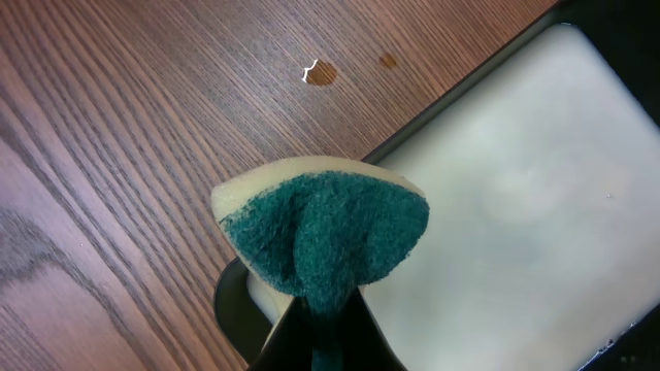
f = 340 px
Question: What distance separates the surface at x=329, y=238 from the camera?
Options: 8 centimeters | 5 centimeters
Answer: 8 centimeters

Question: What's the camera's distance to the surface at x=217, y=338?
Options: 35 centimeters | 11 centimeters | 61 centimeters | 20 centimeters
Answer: 20 centimeters

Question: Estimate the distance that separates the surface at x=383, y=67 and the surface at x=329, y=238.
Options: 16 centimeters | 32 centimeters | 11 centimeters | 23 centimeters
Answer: 16 centimeters

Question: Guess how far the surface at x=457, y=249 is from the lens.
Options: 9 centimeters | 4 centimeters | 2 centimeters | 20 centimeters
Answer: 20 centimeters

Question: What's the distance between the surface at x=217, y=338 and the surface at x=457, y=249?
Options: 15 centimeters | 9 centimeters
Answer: 15 centimeters

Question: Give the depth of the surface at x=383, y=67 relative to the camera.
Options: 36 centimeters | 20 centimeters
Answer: 20 centimeters

